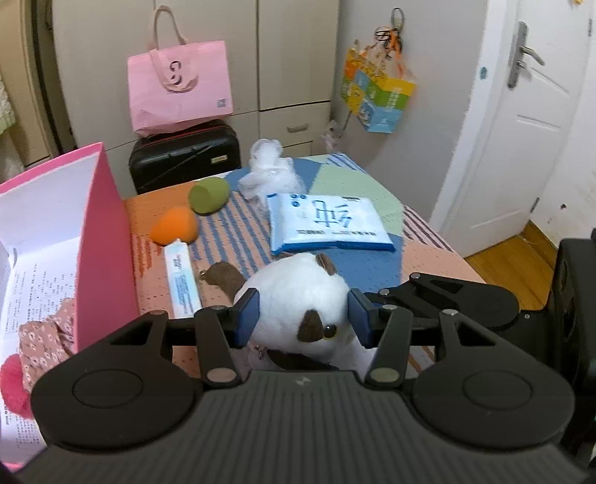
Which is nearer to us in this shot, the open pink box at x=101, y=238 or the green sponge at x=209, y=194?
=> open pink box
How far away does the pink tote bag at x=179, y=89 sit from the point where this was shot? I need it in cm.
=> 68.4
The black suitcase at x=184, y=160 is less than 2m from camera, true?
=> yes
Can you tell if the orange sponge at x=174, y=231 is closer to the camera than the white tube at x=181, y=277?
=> no
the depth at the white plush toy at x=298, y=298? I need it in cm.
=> 13.7
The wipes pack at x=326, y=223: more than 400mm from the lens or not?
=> no
